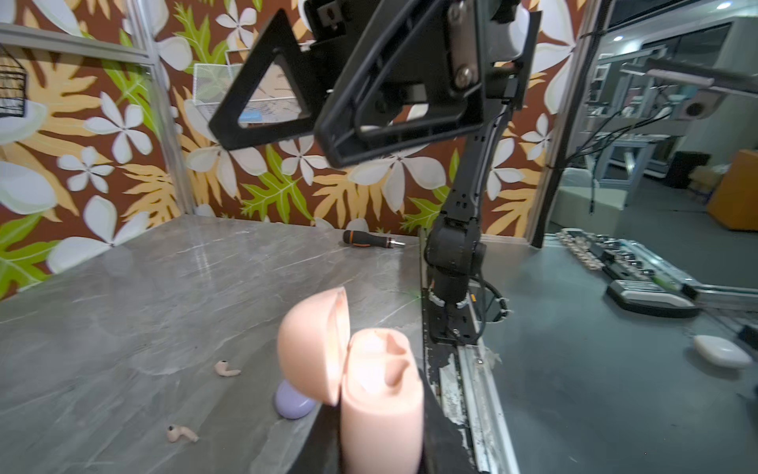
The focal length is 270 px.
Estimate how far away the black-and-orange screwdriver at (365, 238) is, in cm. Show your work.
Real size ~ 14.0 cm
Edges: (343, 237), (399, 241)
Size in pixels = sqrt((399 - 343)**2 + (241 - 237)**2) = 56 px
Depth = focal length * real size / size in pixels = 270 * 14.0 / 56 = 67.5 cm
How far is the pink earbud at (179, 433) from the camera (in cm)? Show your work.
Real size ~ 2.9 cm
Edges: (166, 433), (195, 433)
Size in pixels = 195 - 166 = 29 px
Depth = focal length * real size / size in pixels = 270 * 2.9 / 29 = 27.0 cm
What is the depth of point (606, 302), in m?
0.50
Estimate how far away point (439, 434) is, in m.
0.07
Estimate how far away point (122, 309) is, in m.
0.44
